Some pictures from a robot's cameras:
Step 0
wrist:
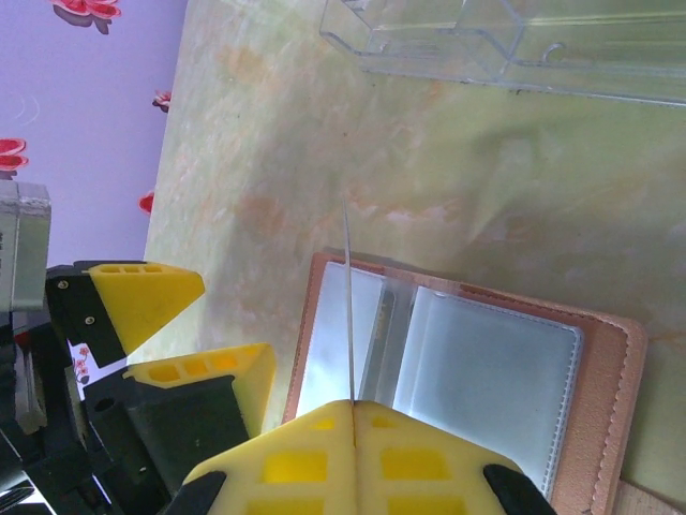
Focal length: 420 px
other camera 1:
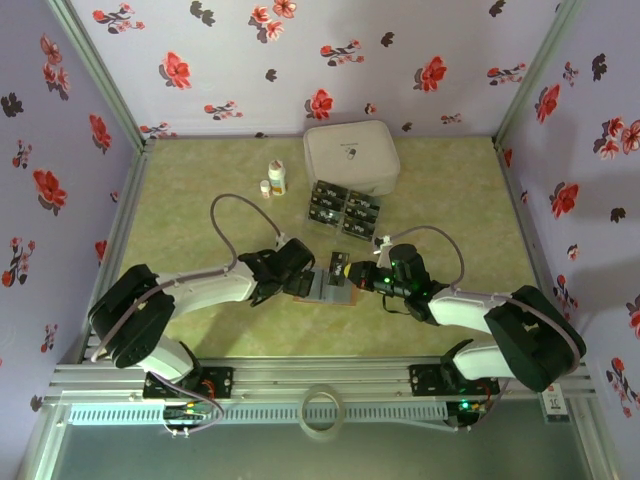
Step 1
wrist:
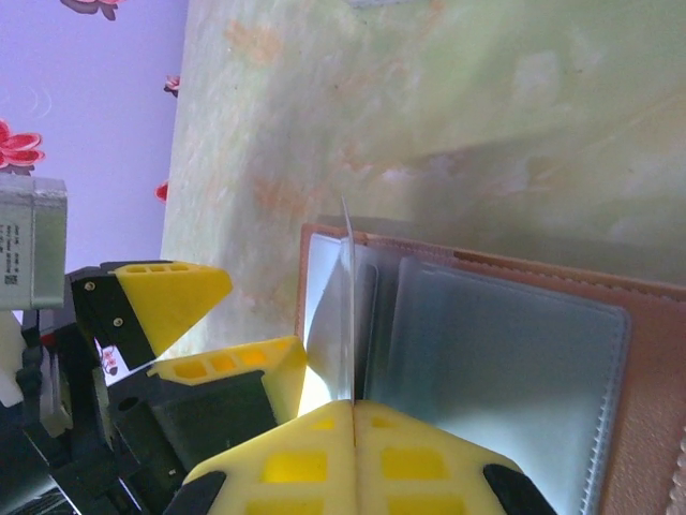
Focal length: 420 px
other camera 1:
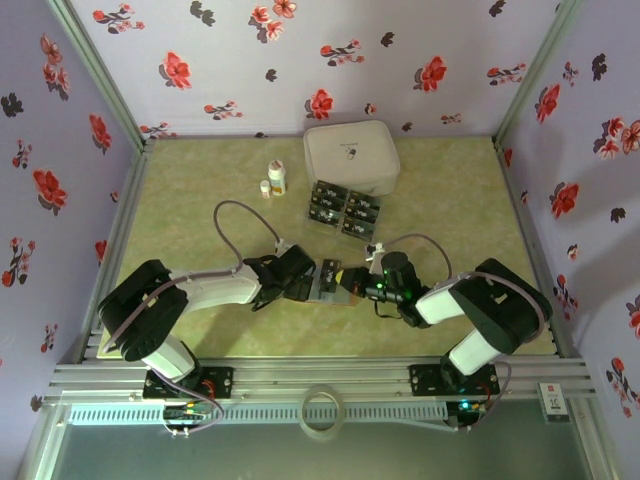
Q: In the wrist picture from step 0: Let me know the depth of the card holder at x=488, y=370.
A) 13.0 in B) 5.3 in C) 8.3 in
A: B)
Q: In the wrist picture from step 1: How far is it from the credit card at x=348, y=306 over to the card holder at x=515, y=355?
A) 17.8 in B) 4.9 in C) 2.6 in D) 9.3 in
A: C)
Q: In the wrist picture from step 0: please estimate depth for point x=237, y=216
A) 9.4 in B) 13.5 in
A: B)
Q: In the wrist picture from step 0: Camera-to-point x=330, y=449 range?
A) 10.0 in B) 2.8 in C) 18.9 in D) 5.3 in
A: B)
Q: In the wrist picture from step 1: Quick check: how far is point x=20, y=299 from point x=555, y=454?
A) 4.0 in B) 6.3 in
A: B)
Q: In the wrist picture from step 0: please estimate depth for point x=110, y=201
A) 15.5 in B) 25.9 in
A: B)
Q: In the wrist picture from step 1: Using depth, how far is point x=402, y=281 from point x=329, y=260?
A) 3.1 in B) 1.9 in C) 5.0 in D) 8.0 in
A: B)
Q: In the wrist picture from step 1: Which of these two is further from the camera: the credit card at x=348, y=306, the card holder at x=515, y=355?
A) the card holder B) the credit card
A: B)
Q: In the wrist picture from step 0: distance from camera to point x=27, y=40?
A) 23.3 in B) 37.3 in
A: A)
